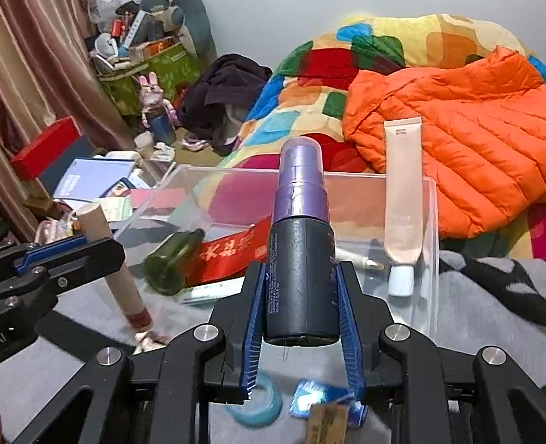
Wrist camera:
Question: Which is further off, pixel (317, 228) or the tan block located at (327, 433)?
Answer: The tan block located at (327, 433)

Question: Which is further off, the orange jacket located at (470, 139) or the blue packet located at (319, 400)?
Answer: The orange jacket

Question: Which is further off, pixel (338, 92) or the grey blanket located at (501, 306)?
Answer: Pixel (338, 92)

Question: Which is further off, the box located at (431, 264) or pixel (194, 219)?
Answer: Pixel (194, 219)

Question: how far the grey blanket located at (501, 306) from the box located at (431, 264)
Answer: 0.088m

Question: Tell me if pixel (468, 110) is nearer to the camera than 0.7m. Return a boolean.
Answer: True

